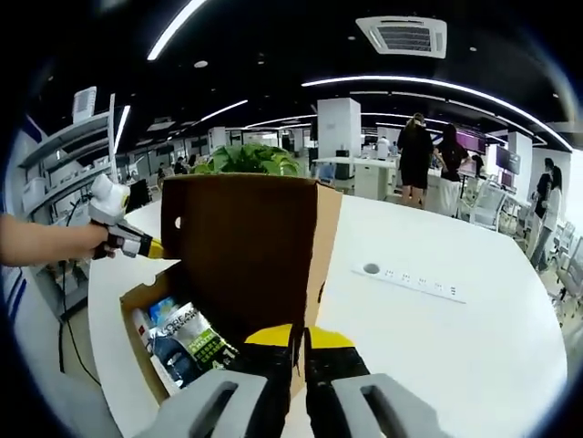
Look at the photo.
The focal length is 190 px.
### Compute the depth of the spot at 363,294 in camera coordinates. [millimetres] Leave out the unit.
361

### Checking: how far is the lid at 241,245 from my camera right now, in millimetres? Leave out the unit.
220

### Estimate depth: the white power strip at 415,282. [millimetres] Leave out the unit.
372

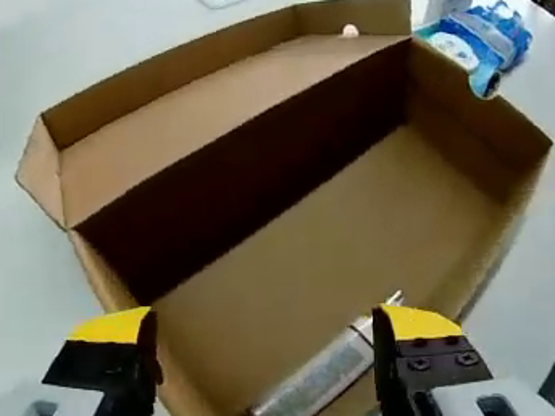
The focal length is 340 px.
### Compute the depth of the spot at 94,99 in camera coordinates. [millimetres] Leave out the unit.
260

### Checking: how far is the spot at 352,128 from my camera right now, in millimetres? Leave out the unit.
274

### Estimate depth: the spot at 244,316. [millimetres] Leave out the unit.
223

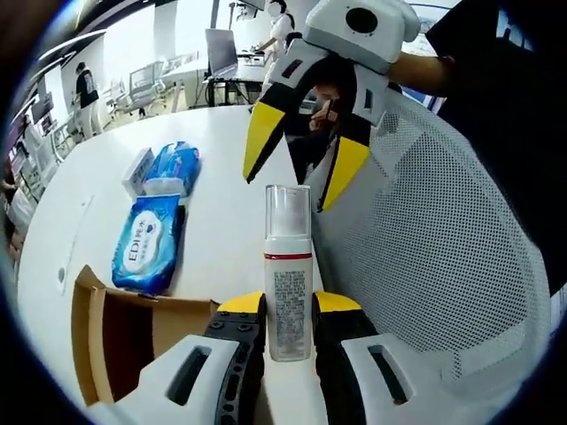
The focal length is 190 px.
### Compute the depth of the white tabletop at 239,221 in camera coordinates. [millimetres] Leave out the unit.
320

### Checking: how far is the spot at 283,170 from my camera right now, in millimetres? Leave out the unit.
417

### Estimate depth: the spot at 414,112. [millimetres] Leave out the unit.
188

